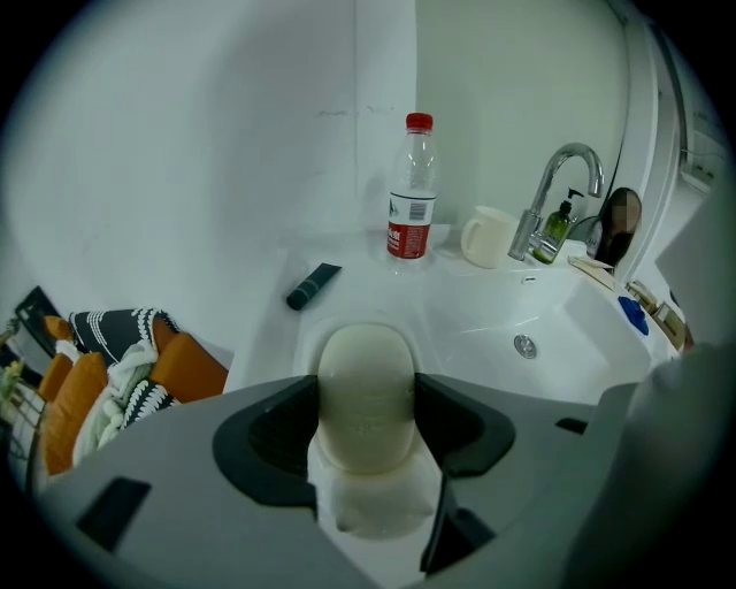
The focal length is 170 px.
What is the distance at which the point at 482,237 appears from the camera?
10.32 inches

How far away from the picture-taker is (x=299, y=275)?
271mm

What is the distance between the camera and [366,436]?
0.258 ft

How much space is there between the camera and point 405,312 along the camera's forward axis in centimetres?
22.9

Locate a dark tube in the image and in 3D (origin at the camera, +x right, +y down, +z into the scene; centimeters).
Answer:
(312, 287), at (-7.7, -0.8, 23.8)

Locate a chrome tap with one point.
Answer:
(543, 194)

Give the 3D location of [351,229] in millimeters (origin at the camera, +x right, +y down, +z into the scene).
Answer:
(-31, -124, 327)

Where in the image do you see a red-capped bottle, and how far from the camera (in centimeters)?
(413, 190), 19.8 centimeters

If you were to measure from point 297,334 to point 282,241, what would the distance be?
22.1 centimetres

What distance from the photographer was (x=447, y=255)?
0.320 meters

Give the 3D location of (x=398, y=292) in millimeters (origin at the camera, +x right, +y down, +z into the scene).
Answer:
(47, 0, 257)

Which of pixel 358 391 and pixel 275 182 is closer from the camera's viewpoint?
pixel 358 391

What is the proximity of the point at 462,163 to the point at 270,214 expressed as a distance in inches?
20.21

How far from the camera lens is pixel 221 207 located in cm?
26.2

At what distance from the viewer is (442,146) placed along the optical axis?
0.359 meters

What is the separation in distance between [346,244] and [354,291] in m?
0.119

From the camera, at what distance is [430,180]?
0.643 ft

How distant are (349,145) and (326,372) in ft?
1.038

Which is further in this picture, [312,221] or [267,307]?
[312,221]

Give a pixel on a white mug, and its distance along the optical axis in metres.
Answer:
(489, 236), 0.254 metres

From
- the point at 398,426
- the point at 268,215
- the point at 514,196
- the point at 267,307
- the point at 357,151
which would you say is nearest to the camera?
the point at 398,426
